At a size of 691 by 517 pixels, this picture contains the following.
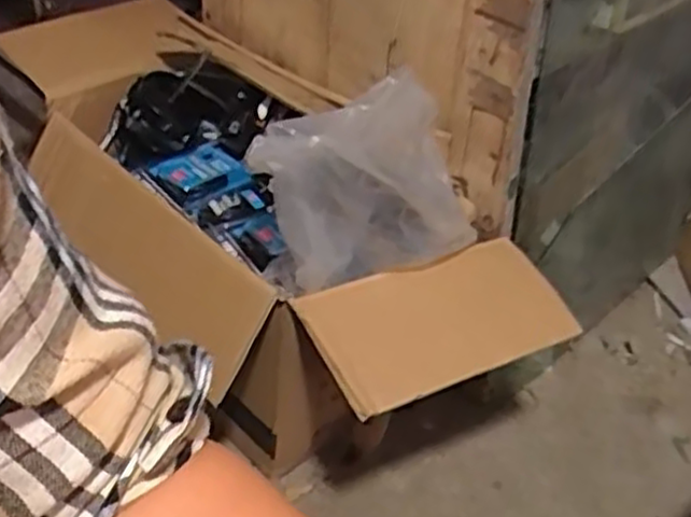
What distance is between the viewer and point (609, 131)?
3.044ft

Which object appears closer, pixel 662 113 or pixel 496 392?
pixel 496 392

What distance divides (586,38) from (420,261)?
31.2 centimetres

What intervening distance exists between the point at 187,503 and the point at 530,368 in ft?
2.71

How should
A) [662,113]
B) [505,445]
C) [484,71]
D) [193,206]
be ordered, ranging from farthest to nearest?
[662,113] > [505,445] > [193,206] > [484,71]

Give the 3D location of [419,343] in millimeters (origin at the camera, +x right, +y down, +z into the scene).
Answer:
(64, 74, 678)

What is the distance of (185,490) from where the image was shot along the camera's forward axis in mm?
297

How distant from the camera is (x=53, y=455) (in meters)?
0.26

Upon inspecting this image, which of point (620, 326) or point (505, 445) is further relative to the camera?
point (620, 326)

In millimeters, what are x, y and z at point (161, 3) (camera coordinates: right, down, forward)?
(-243, -337, 1047)

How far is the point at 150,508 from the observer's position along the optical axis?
0.949 feet

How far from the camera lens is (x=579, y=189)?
949mm

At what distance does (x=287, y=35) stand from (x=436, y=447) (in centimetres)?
52.8

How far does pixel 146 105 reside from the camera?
2.857ft

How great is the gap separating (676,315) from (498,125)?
580 millimetres

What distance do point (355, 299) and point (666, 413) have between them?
57.9 centimetres

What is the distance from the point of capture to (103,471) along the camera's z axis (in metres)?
0.28

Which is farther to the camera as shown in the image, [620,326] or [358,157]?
[620,326]

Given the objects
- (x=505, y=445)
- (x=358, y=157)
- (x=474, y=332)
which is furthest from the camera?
(x=505, y=445)

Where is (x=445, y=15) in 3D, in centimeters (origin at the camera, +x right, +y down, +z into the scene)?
(9.6, -23.4, 75.6)

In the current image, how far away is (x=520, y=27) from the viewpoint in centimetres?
72.2

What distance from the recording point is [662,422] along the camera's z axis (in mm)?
1040

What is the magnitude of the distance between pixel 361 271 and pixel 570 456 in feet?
1.41
